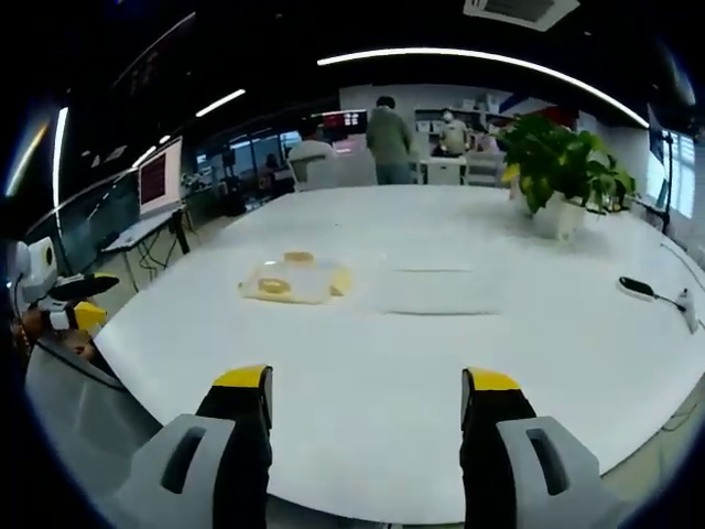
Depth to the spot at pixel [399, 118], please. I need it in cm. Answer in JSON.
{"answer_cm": 218.1}
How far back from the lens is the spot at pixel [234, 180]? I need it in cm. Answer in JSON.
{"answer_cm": 448.5}
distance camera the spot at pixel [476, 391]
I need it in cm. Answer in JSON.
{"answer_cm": 7.8}
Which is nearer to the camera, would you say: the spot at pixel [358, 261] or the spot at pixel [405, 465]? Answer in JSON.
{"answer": "spot at pixel [405, 465]"}
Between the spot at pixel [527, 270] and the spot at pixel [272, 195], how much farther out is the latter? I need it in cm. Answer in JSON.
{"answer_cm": 437.1}
